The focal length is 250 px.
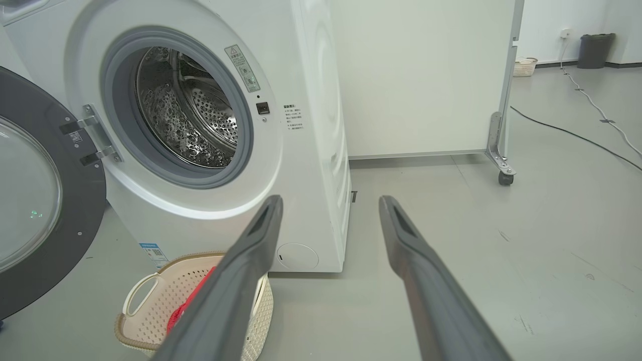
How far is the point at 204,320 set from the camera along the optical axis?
0.06 meters

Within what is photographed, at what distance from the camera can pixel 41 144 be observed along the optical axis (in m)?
0.45

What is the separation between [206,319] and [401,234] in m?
0.07

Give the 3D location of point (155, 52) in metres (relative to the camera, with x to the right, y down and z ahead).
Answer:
(-0.413, -0.369, 0.608)

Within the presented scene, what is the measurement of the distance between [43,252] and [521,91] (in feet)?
9.32

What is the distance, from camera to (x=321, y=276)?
728mm

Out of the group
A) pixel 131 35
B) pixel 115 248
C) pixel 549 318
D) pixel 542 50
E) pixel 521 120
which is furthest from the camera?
pixel 542 50

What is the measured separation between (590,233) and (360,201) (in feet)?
2.39

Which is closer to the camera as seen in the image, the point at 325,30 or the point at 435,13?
the point at 325,30

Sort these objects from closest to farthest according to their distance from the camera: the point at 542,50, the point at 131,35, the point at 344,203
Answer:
1. the point at 131,35
2. the point at 344,203
3. the point at 542,50

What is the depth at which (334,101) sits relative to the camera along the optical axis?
73.5 cm

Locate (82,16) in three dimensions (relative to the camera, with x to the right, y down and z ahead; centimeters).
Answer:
(-43.1, -33.1, 42.0)

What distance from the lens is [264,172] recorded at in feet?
1.84

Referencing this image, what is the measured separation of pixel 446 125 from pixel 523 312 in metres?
0.76

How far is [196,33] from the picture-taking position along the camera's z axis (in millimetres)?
425

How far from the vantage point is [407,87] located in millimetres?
983

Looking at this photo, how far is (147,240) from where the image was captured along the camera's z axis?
2.424ft

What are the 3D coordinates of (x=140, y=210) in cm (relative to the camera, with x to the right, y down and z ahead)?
(-49.1, 3.5, 66.8)

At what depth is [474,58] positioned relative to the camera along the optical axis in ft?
2.91

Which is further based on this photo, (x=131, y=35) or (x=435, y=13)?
(x=435, y=13)

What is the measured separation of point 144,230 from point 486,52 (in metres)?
1.30

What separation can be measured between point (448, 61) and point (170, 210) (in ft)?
3.52

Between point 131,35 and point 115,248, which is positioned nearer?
point 131,35
